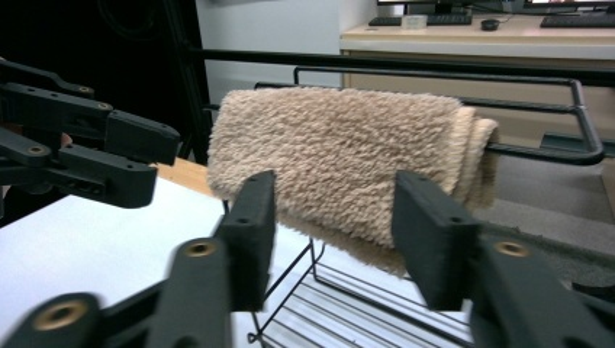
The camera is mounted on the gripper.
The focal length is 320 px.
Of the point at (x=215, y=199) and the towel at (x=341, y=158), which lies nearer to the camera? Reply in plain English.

That would be the towel at (x=341, y=158).

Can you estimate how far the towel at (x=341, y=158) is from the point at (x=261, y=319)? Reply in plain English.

Close to 29.2 cm.

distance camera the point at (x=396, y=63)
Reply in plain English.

Around 98.8 cm.

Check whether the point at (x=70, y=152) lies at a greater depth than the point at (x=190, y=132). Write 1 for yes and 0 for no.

0

